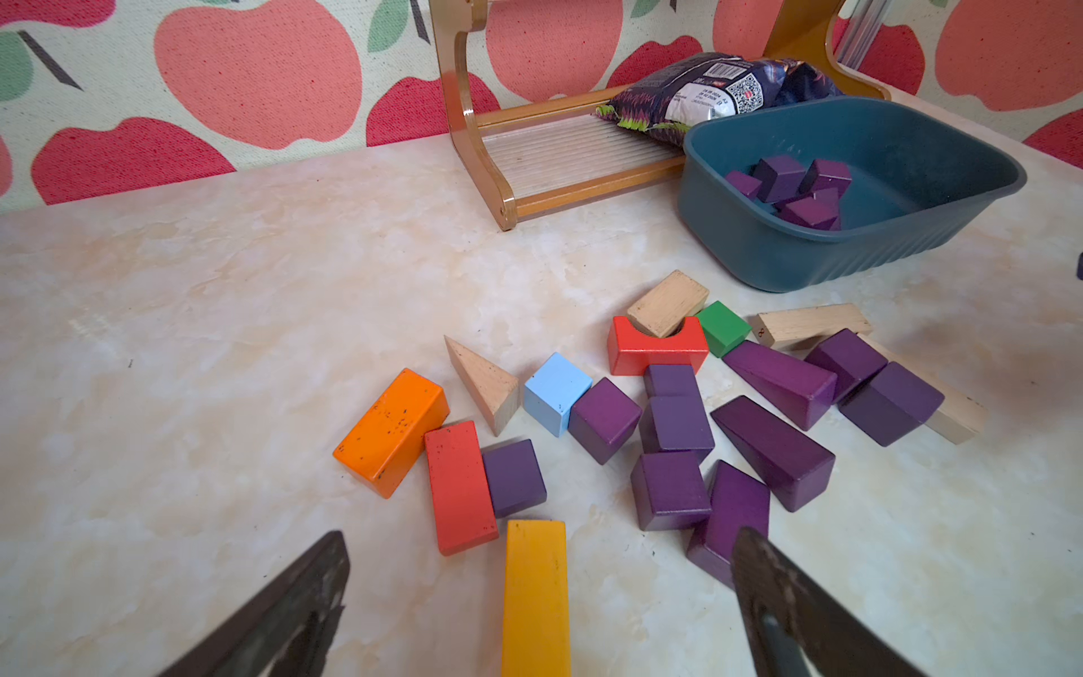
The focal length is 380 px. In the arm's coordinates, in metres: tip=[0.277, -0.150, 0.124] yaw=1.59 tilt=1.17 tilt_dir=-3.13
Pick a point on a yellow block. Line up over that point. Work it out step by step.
Yellow block: pixel (536, 572)
Going straight down, the gripper lands at: (534, 600)
Gap right in the image ≈ 0.000 m
Gap up in the image ≈ 0.010 m
Image right, in the arm's axes = (cos(yaw), sin(yaw)) = (cos(1.59), sin(1.59)) = (-0.019, 1.000)
Image up, in the arm's axes = (-sin(yaw), cos(yaw)) = (-1.000, -0.019)
Move = gap right * image right + gap up * image up = 0.000 * (-0.019, 1.000) + 0.010 * (-1.000, -0.019) = (-0.010, 0.000) m
New position = tip + move = (0.277, -0.150) + (-0.010, 0.000) = (0.267, -0.150) m
Length of the move = sqrt((-0.010)^2 + 0.000^2) = 0.010 m
Lined up already (within 0.02 m)? 0.010 < 0.02, so yes
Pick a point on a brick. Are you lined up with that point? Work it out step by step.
Brick: pixel (607, 414)
Going straight down, the gripper lands at: (534, 600)
Gap right in the image ≈ 0.041 m
Gap up in the image ≈ 0.079 m
Image right, in the arm's axes = (cos(yaw), sin(yaw)) = (cos(1.59), sin(1.59)) = (-0.019, 1.000)
Image up, in the arm's axes = (-sin(yaw), cos(yaw)) = (-1.000, -0.019)
Move = gap right * image right + gap up * image up = 0.041 * (-0.019, 1.000) + 0.079 * (-1.000, -0.019) = (-0.080, 0.039) m
New position = tip + move = (0.277, -0.150) + (-0.080, 0.039) = (0.197, -0.111) m
Length of the move = sqrt((-0.080)^2 + 0.039^2) = 0.089 m
Lined up (within 0.02 m)? 0.089 >= 0.02, so no
